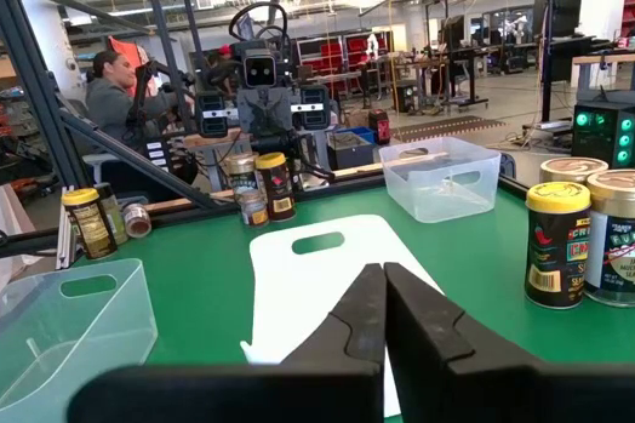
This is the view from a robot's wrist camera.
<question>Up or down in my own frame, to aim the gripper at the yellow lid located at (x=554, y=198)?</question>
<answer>down</answer>
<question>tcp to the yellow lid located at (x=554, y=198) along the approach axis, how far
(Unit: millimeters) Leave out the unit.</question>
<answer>217</answer>
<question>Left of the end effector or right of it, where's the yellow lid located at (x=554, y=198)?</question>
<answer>right</answer>
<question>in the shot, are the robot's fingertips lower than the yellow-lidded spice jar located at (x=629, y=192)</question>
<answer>Yes</answer>
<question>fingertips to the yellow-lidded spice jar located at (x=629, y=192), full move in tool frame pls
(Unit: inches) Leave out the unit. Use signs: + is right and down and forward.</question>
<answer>[8.7, 1.4, 7.9]</answer>
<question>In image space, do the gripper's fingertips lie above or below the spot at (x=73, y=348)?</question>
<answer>Above</answer>
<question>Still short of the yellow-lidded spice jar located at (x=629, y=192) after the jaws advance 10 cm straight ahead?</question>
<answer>Yes</answer>
